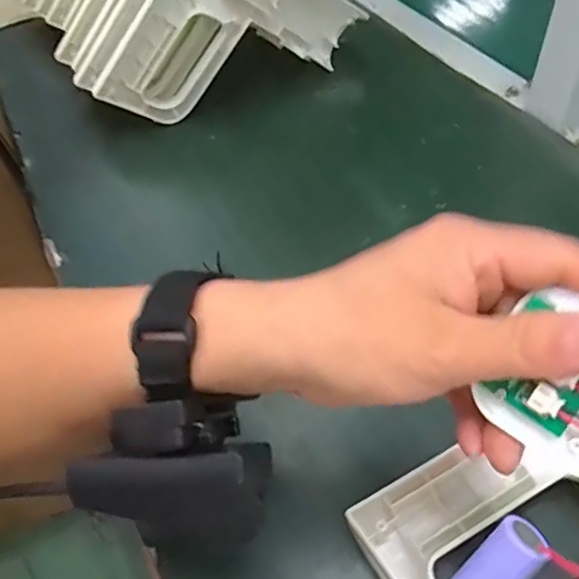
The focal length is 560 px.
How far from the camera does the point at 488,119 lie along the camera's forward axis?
0.48m

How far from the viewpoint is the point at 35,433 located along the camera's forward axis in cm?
23.3

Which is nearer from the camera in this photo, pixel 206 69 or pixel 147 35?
pixel 147 35

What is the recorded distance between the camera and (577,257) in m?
0.18

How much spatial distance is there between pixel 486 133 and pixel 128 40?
316 mm

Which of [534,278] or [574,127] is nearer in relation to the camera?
[534,278]

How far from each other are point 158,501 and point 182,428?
3.0 cm

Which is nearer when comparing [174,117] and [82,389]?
[82,389]

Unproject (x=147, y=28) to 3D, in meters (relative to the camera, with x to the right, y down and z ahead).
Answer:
(-0.120, -0.219, 0.446)

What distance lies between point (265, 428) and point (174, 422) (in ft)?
0.42

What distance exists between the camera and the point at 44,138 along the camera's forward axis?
19.66 inches

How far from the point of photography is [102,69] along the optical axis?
470 mm

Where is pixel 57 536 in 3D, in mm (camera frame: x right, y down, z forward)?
(-395, 416, 970)

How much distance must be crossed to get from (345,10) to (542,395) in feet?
1.49

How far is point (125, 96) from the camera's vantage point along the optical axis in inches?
19.11

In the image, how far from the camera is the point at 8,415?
22.5 centimetres

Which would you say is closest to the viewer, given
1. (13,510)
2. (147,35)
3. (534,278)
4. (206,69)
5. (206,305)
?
(534,278)

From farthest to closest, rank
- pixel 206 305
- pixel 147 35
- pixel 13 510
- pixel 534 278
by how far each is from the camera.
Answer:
pixel 13 510
pixel 147 35
pixel 206 305
pixel 534 278

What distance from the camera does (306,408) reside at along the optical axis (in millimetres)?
321

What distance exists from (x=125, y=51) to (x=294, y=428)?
34.1 centimetres

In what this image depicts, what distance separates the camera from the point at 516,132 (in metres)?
0.47

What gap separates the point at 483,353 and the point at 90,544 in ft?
3.25

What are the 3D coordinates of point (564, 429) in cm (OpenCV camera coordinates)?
(8.4, 4.2, 17.8)
